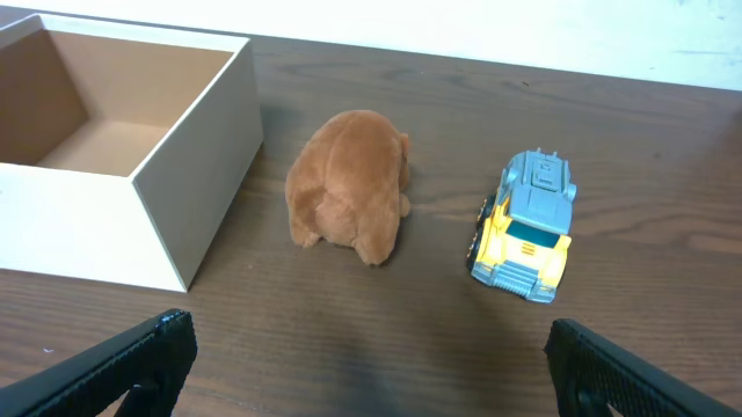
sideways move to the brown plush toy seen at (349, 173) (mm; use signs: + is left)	13
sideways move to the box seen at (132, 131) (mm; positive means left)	236
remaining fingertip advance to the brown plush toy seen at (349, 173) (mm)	158
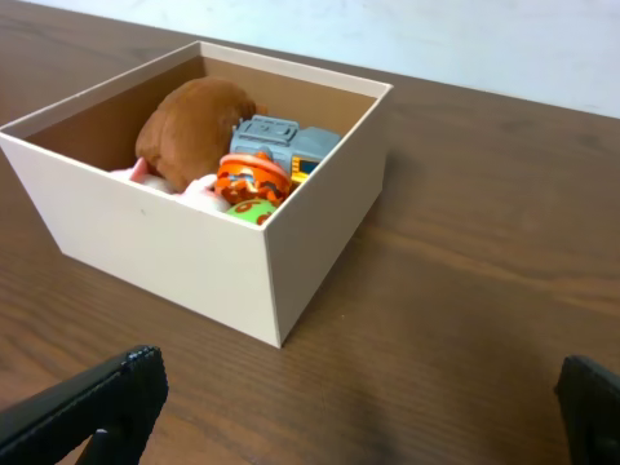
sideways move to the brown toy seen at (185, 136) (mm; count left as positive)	126
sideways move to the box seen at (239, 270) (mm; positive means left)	64
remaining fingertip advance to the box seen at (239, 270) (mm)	122
